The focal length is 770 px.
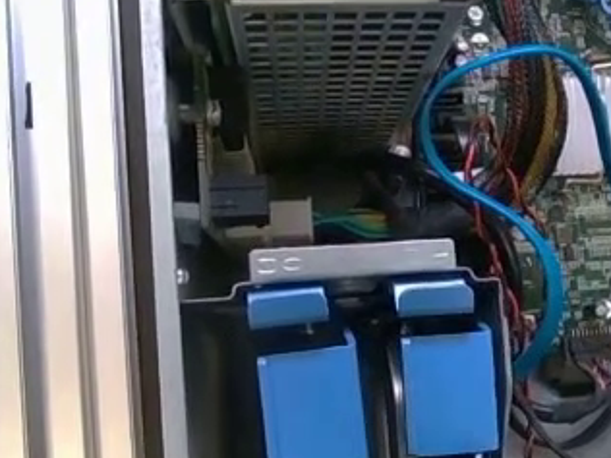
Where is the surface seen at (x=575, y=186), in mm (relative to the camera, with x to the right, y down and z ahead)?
(110, -18, 304)

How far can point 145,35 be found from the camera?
0.517 feet

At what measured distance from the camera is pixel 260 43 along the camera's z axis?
18.5 cm

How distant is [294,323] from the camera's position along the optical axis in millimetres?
163

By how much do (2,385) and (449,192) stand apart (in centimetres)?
18.9

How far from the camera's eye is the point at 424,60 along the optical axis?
199 mm

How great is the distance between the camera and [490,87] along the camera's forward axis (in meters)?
0.299

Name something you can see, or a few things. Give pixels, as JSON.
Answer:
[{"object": "blue cable", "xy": [544, 250]}]

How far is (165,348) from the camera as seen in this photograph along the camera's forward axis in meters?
0.149

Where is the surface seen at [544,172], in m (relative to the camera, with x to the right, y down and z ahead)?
(0.078, -0.019, 0.246)

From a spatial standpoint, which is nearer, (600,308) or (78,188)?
(600,308)

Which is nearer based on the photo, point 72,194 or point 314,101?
point 314,101

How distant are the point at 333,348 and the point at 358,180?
0.140 m

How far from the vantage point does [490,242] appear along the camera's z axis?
22.4cm

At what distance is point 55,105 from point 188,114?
0.532ft

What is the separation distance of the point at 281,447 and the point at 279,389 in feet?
0.039

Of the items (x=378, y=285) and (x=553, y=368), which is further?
(x=553, y=368)

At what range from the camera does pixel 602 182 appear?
305 millimetres
